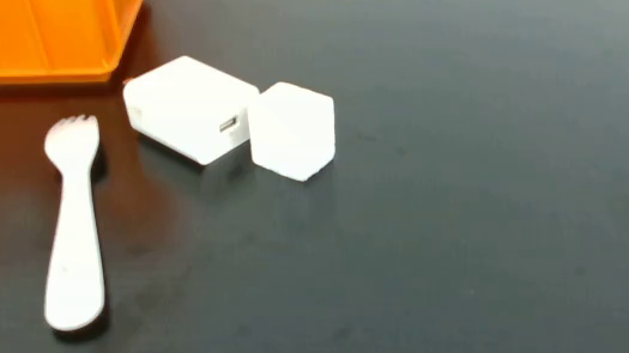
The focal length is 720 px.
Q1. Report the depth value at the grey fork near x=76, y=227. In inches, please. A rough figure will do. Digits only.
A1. 13

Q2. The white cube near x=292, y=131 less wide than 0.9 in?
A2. no

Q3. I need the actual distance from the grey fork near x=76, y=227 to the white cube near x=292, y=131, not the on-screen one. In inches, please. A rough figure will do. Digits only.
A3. 4

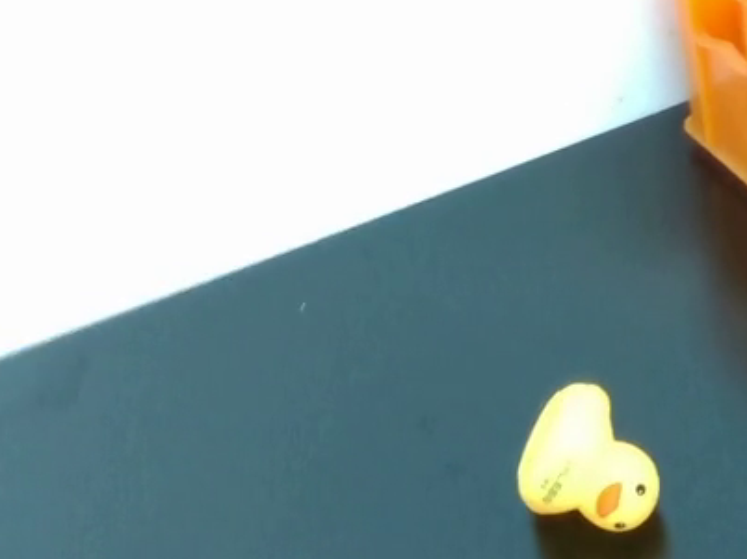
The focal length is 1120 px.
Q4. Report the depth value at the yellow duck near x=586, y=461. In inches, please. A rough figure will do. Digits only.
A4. 15

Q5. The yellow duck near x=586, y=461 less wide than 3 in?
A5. yes

